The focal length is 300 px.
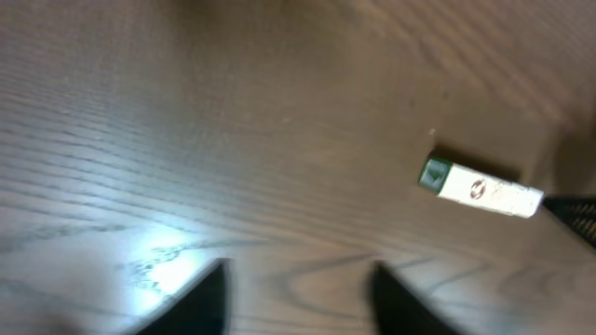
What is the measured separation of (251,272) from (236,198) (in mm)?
69

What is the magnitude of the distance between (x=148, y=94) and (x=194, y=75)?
0.098 ft

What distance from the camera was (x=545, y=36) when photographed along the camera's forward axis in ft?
1.002

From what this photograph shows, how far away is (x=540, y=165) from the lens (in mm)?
368

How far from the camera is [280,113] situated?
0.725ft

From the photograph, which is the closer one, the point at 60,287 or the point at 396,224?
the point at 60,287

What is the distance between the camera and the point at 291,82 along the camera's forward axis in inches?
8.55

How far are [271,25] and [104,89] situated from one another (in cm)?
11.0

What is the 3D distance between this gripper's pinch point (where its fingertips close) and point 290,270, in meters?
0.179

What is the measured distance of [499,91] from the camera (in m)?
0.303

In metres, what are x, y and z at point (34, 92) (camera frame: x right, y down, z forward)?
(-0.145, -0.041, 0.163)

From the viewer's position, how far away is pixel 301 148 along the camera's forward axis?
0.236 metres

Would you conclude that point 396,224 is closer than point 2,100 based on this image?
No

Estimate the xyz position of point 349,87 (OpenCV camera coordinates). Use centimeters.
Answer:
(3.9, -6.4, 23.6)

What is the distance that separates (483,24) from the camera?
0.887 ft

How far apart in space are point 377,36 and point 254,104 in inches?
4.34

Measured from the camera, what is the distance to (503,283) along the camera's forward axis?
0.412 m

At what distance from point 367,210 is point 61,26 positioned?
0.252 m

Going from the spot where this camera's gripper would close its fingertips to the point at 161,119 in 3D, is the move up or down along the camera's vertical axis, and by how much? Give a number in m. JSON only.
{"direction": "up", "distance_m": 0.065}

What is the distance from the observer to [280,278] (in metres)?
0.264

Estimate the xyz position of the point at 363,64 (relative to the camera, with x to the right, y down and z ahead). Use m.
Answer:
(0.050, -0.081, 0.235)

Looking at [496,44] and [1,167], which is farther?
[496,44]

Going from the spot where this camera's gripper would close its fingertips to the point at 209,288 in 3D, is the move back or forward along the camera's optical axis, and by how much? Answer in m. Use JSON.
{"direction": "back", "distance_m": 0.022}

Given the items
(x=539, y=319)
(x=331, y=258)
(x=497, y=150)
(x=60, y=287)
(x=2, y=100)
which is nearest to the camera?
(x=2, y=100)

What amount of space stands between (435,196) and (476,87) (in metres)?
0.113

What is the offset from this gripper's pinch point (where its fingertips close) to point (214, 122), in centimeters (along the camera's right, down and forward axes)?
(-5.7, -6.5, 10.9)

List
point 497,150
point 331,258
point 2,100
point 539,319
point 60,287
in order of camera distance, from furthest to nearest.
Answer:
point 539,319 → point 497,150 → point 331,258 → point 60,287 → point 2,100
